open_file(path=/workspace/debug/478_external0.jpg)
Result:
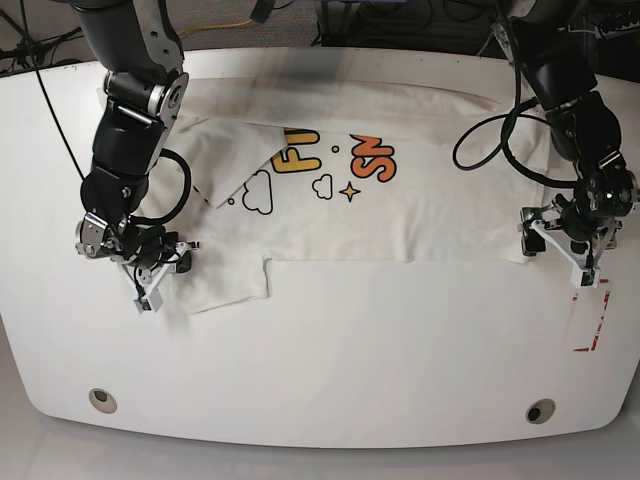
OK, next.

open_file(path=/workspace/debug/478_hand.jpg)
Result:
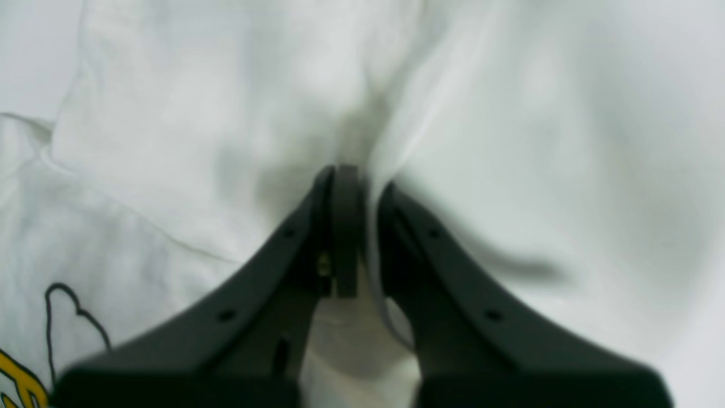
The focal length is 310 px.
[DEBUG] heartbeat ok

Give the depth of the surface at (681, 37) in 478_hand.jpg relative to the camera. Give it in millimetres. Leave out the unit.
102
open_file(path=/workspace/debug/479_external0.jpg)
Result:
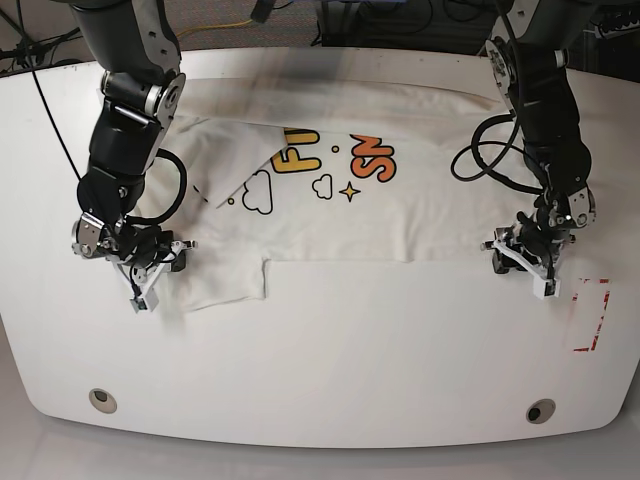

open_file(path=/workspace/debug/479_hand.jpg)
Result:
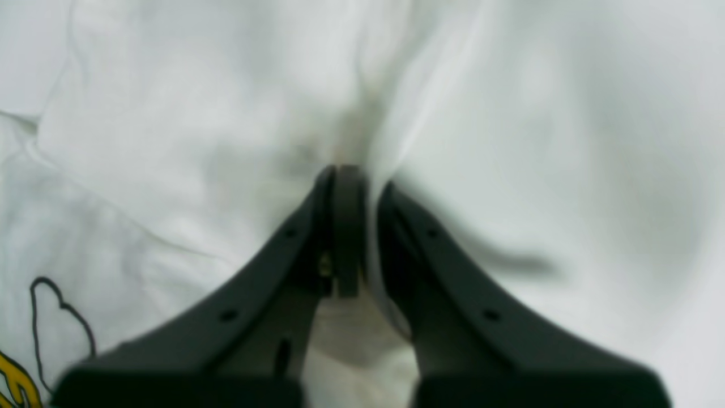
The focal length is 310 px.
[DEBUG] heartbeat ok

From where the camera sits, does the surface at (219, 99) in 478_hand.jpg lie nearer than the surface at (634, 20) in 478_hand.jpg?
No.
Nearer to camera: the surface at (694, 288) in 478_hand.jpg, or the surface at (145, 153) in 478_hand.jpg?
surface at (694, 288) in 478_hand.jpg
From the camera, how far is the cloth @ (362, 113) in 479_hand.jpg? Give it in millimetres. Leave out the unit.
119
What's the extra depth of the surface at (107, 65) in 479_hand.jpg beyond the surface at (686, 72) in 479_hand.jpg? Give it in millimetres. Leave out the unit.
27
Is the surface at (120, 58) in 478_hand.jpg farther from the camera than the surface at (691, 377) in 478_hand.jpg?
Yes.
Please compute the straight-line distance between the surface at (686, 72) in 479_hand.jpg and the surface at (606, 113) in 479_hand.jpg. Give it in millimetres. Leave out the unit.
28
